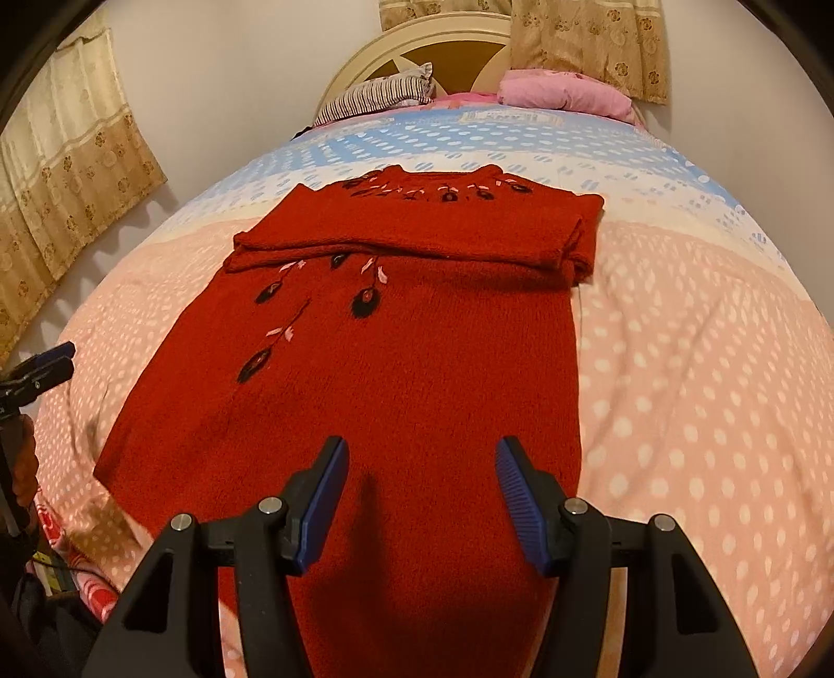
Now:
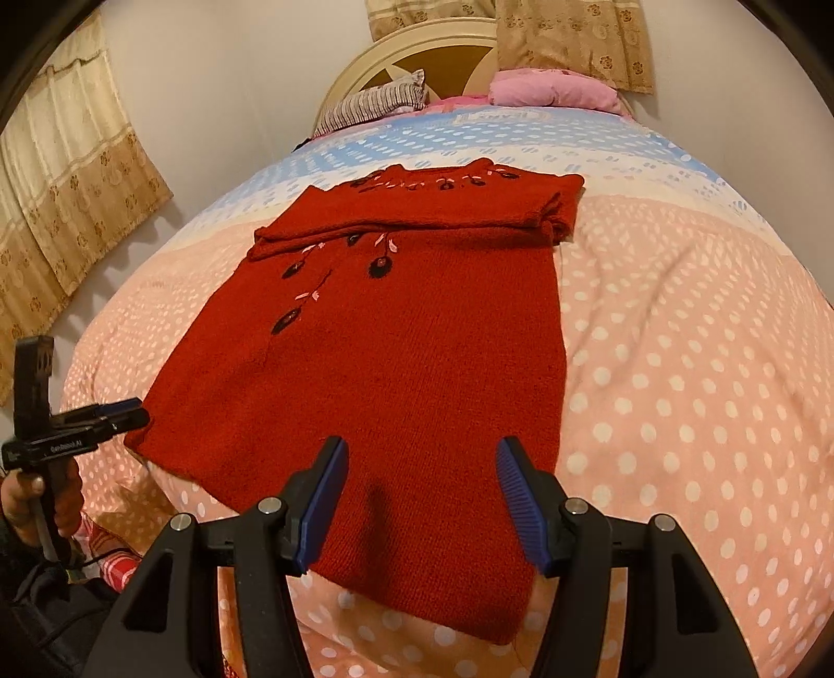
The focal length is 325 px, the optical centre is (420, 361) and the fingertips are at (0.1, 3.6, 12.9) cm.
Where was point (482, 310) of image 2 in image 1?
[485, 381]
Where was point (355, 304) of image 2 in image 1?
[335, 353]
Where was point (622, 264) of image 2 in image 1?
[649, 320]
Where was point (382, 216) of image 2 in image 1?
[373, 234]
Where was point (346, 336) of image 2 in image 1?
[322, 402]
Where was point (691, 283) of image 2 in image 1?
[720, 348]
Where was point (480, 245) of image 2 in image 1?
[485, 286]
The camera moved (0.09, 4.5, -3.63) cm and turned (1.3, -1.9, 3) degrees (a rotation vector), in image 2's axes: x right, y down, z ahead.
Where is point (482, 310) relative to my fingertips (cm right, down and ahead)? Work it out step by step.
Same point in image 1: (485, 381)
Lens distortion: small
With the camera's turn undone = (485, 381) rotated by (-1.3, 1.9, -3) degrees = (498, 385)
Disparity in y = 385 − 310 = 75 px
Pixels from centre = 385 − 361 = 24 px
Depth = (focal length × move down − pixels from centre × move ahead) / disparity = (325 × 4.5 − 24 × (-3.63)) / 75 = (1462.5 − (-87.12)) / 75 = 1549.62 / 75 = 20.7 cm
Right of the camera = (x − centre x) × depth / focal length = (482 − 420) × 20.7 / 325 = 3.9 cm
Down from the camera = (y − centre y) × depth / focal length = (310 − 361) × 20.7 / 325 = -3.2 cm
Offset = (right, down, depth) − fingertips = (3.9, -3.2, 20.7) − (0.1, 3.6, 12.9) = (3.8, -6.8, 7.8) cm
Would the fingertips close on that exact spot? no
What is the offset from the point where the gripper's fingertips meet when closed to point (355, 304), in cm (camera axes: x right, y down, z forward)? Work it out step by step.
Same point in image 1: (335, 353)
Lens distortion: small
With the camera's turn undone = (335, 353) rotated by (-1.3, 1.9, -3) degrees = (346, 365)
Disparity in y = 365 − 304 = 61 px
Pixels from centre = 365 − 361 = 4 px
Depth = (focal length × move down − pixels from centre × move ahead) / disparity = (325 × 4.5 − 4 × (-3.63)) / 61 = (1462.5 − (-14.52)) / 61 = 1477.02 / 61 = 24.2 cm
Right of the camera = (x − centre x) × depth / focal length = (355 − 420) × 24.2 / 325 = -4.8 cm
Down from the camera = (y − centre y) × depth / focal length = (304 − 361) × 24.2 / 325 = -4.2 cm
Offset = (right, down, depth) − fingertips = (-4.8, -4.2, 24.2) − (0.1, 3.6, 12.9) = (-4.9, -7.8, 11.3) cm
Would the fingertips close on that exact spot? no
